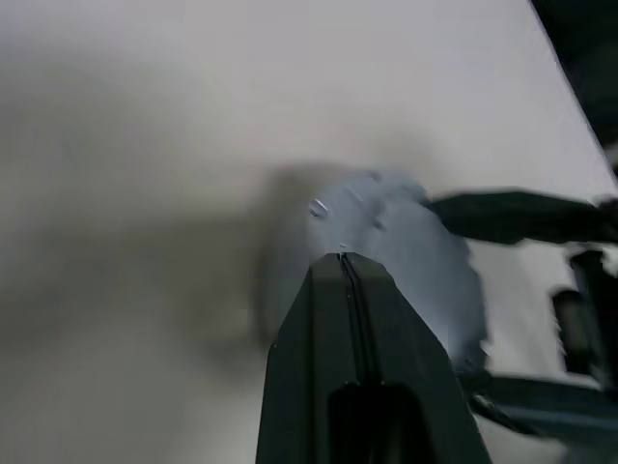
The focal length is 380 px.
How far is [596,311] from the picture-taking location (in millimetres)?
136

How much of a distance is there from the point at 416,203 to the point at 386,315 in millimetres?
88

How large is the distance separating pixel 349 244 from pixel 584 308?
0.318ft

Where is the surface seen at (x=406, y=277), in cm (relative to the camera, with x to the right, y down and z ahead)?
(3.1, 1.5, 12.5)

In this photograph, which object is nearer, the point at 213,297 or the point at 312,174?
the point at 213,297

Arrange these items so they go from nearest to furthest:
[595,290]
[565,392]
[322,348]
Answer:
[322,348], [565,392], [595,290]

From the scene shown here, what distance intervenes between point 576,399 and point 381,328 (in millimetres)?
92

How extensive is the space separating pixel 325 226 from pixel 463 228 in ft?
0.219

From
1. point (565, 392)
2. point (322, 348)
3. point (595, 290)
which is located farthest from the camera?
point (595, 290)

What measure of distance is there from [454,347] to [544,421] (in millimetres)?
32

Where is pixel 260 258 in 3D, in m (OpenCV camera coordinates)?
(-0.018, 0.010, 0.140)

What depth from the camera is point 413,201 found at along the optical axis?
0.146m

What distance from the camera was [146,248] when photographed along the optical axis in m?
0.116

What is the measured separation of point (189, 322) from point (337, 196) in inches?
2.43

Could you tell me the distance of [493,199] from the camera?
150 mm

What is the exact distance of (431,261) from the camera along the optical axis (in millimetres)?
135

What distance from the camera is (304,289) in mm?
78

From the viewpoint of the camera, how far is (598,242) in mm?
153

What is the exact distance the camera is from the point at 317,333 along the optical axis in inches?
2.50

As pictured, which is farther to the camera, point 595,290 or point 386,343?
point 595,290

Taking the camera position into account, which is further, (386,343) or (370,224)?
(370,224)

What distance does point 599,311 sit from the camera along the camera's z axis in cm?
13.6

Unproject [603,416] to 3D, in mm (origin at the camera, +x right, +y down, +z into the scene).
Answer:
(87, 55, 112)
